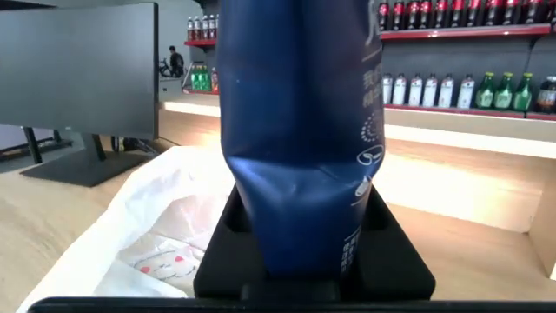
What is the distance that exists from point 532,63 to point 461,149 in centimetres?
151.9

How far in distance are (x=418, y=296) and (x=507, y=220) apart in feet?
1.77

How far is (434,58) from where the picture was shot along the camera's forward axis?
1668mm

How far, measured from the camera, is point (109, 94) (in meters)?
0.67

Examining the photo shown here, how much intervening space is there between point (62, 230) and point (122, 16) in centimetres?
43.1

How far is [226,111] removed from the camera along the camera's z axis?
2.28 inches

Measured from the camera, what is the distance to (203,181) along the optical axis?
513 mm

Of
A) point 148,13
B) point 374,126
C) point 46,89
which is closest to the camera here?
point 374,126

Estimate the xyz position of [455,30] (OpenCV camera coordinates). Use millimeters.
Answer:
(942, -664, 1511)

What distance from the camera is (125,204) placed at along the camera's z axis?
42.1cm

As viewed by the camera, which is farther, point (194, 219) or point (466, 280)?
point (194, 219)

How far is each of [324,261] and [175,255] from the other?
41.5cm

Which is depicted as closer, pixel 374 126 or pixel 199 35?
pixel 374 126

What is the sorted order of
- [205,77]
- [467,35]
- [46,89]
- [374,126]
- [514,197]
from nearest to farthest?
[374,126], [514,197], [46,89], [467,35], [205,77]

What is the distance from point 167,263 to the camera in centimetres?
40.7

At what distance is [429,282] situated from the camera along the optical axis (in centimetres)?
6.6

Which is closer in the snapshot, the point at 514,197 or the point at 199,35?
the point at 514,197

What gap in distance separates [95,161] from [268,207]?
2.904 feet

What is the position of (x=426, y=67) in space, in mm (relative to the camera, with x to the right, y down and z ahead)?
(881, -528, 1699)

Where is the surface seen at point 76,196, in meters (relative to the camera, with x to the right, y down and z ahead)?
(-0.438, 0.087, 0.617)

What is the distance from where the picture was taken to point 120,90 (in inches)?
25.79

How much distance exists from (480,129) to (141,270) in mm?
527

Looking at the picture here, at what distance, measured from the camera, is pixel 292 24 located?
0.05 metres
